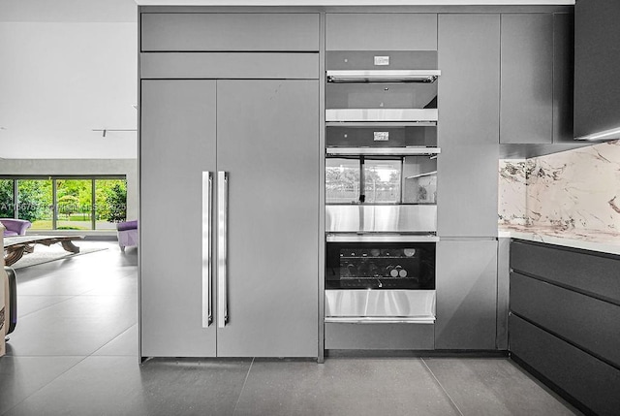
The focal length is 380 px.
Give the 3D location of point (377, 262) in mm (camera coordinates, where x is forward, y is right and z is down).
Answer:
(2490, 442, 356)

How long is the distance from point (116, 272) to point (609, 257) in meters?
6.02

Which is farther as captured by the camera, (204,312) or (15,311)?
(15,311)

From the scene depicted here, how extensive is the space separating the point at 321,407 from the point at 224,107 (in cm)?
182

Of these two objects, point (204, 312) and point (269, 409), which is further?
point (204, 312)

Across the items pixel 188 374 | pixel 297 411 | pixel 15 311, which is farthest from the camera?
pixel 15 311

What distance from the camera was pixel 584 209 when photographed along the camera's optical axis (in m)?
2.65

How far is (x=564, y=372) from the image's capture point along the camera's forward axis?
6.46 ft

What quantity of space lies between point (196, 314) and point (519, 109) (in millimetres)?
2464

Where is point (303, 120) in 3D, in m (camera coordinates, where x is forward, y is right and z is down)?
(2.41, -0.04, -0.55)

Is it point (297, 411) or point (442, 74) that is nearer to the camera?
point (297, 411)

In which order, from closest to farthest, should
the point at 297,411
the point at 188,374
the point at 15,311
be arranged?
the point at 297,411 < the point at 188,374 < the point at 15,311

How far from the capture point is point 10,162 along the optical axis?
11875 mm

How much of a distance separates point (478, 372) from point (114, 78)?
18.8ft

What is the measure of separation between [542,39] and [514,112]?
1.61ft

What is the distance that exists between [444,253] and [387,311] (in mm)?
528

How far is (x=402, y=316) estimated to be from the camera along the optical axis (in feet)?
8.12

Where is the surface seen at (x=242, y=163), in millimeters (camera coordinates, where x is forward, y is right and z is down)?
(2404, -426, -282)

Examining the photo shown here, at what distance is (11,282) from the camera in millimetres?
3016

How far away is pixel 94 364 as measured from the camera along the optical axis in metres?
2.49

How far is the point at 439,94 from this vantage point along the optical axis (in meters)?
2.46

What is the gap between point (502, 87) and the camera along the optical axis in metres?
2.46

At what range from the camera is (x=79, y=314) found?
3592 millimetres
